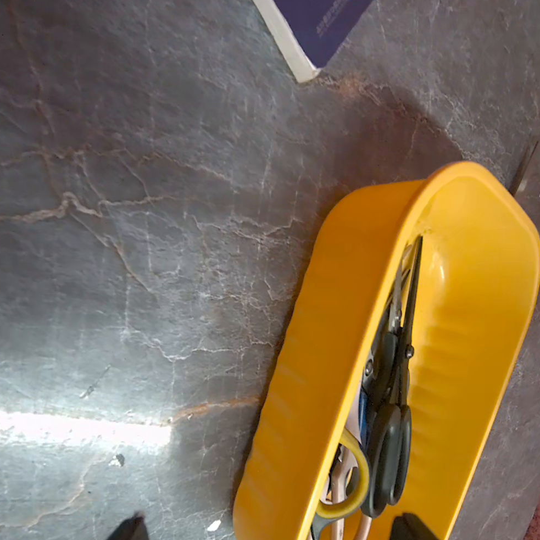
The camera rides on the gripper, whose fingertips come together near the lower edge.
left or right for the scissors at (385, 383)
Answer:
From what I can see, right.
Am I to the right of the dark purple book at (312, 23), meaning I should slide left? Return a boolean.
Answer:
False
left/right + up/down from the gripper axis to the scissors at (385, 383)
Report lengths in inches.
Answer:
Shift 3.0 inches to the right and 2.1 inches down.
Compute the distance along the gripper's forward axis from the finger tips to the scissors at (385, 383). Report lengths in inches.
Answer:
The scissors at (385, 383): 5.4 inches.
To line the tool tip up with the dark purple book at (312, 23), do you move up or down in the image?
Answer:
Direction: up.
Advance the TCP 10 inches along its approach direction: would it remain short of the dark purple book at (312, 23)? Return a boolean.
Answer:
False
